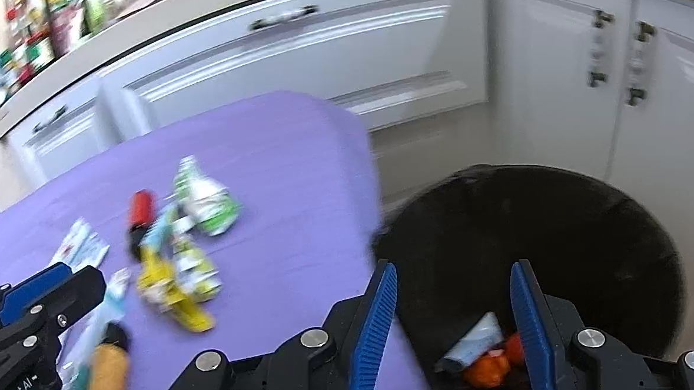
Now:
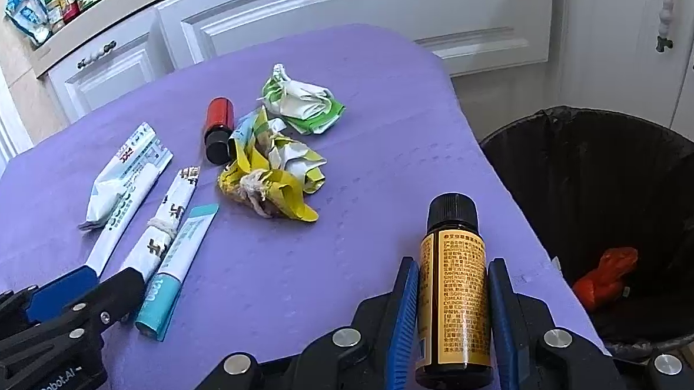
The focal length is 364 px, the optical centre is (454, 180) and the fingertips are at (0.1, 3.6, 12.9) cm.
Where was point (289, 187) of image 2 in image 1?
[183, 301]
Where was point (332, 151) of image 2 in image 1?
[232, 251]
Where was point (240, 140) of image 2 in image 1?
[152, 244]
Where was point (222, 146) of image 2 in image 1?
[140, 247]
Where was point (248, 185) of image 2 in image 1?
[155, 295]
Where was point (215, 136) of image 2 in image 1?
[135, 235]
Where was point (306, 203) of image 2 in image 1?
[205, 309]
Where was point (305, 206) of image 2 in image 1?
[201, 314]
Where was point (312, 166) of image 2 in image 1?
[204, 277]
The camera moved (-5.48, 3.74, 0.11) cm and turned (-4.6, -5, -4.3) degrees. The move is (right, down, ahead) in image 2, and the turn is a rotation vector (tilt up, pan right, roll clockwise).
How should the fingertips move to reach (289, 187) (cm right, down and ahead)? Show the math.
In image 1: (183, 301)
Lens distortion: too large to triangulate
Estimated depth ≈ 16.0 cm
Right of the camera ≈ -7.8 cm
Down from the camera ≈ 0.3 cm
Offset = (right, down, depth) − fingertips = (-7.8, 0.3, 16.0) − (0.1, 3.6, 12.9) = (-7.9, -3.3, 3.1) cm
Between the fingers? no
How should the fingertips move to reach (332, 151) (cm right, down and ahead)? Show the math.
In image 1: (232, 251)
Lens distortion: too large to triangulate
Estimated depth ≈ 21.0 cm
Right of the camera ≈ -7.4 cm
Down from the camera ≈ -1.8 cm
Offset = (right, down, depth) − fingertips = (-7.4, -1.8, 21.0) − (0.1, 3.6, 12.9) = (-7.5, -5.4, 8.1) cm
Between the fingers? no
